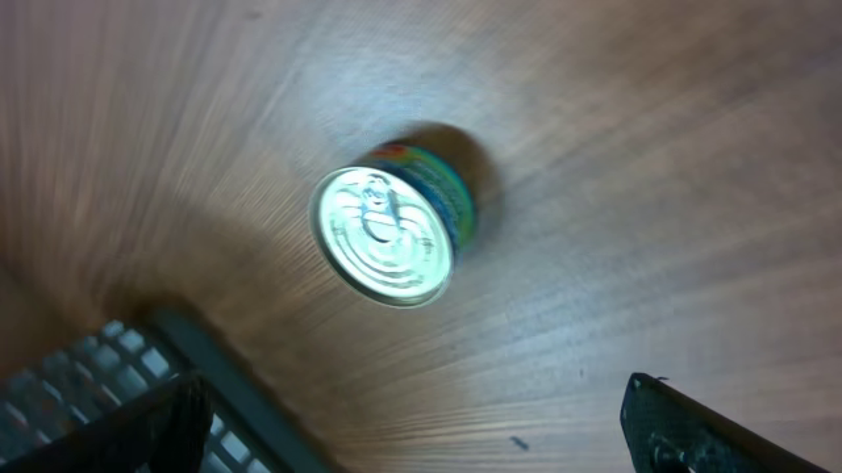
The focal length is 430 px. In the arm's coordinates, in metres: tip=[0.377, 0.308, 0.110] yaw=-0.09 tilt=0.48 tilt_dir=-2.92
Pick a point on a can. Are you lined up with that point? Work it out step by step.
Can: at (392, 212)
Spot straight below the gripper: (540, 184)
Error right in the picture ≈ -0.054 m
Error up in the picture ≈ -0.011 m
Picture right, in the arm's axes = (cos(yaw), sin(yaw)) = (cos(-0.09), sin(-0.09)) = (0.996, -0.090)
Picture up, in the arm's axes = (-sin(yaw), cos(yaw)) = (0.090, 0.996)
Move = error right × picture right + error up × picture up = -0.054 × (0.996, -0.090) + (-0.011) × (0.090, 0.996) = (-0.055, -0.006) m
Goal = tip + move = (0.377, 0.308) + (-0.055, -0.006) = (0.322, 0.302) m
Length of the move = √((-0.055)² + (-0.006)²) = 0.055 m
Lined up (within 0.02 m)? 0.055 ≥ 0.02, so no
